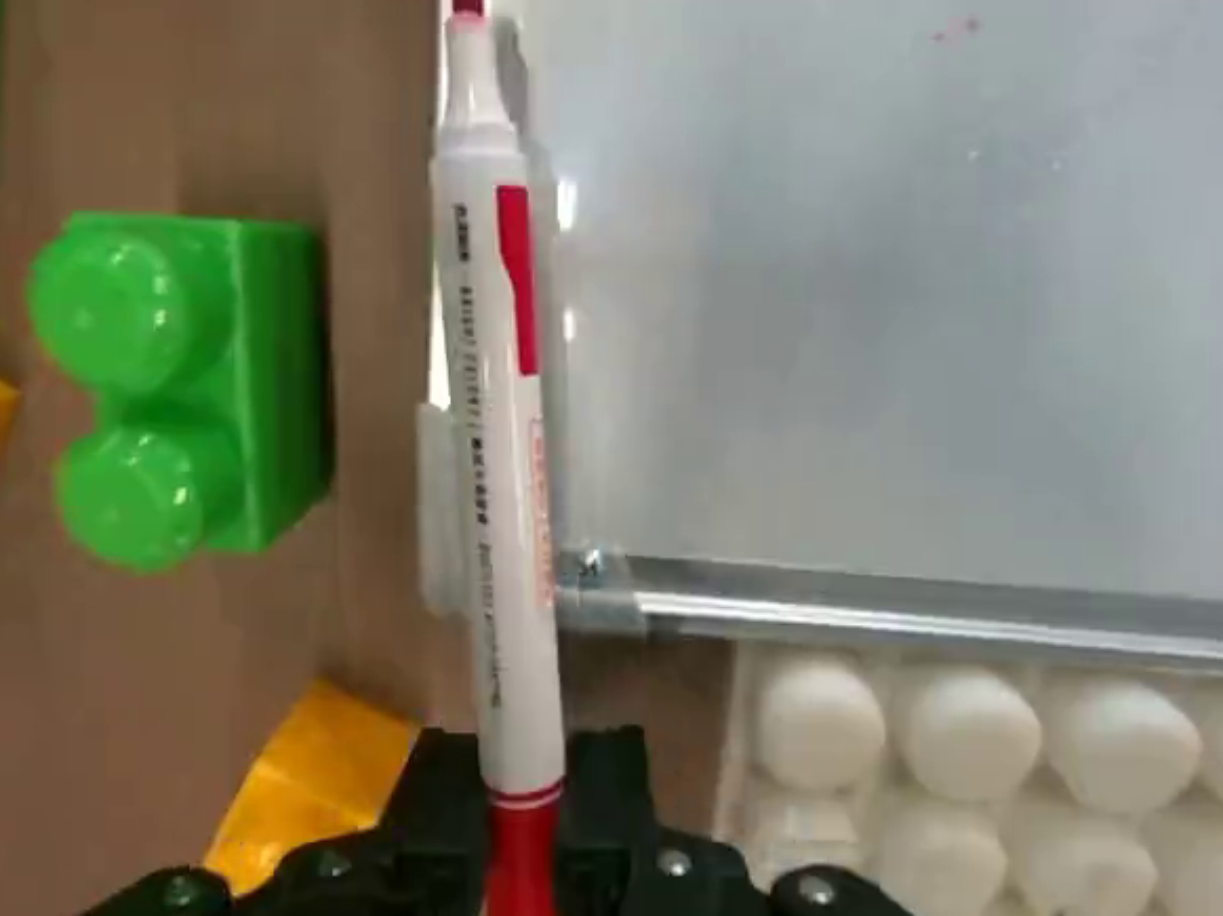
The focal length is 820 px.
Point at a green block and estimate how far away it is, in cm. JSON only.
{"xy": [182, 316], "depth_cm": 13.1}
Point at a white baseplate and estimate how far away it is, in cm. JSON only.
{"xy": [1055, 815], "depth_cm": 17.1}
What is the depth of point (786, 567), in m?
0.16
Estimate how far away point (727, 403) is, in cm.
15.6
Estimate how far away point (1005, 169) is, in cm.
14.2
